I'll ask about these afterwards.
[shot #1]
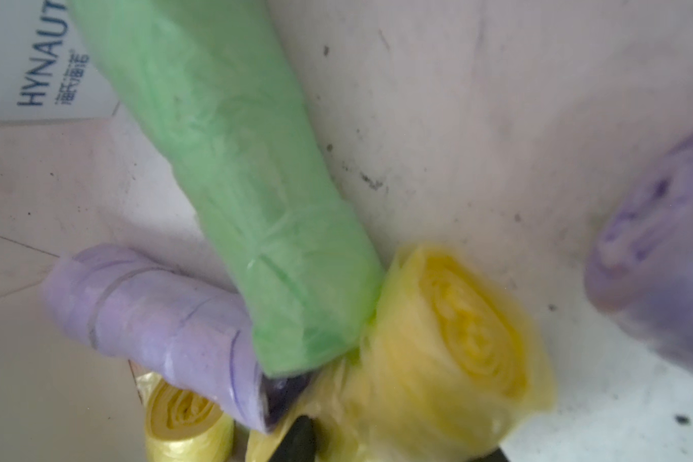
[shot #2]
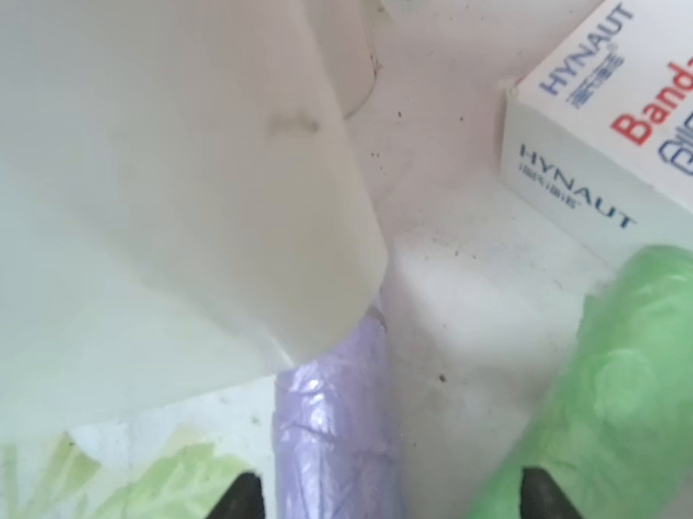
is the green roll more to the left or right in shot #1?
left
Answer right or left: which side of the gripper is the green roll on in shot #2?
right
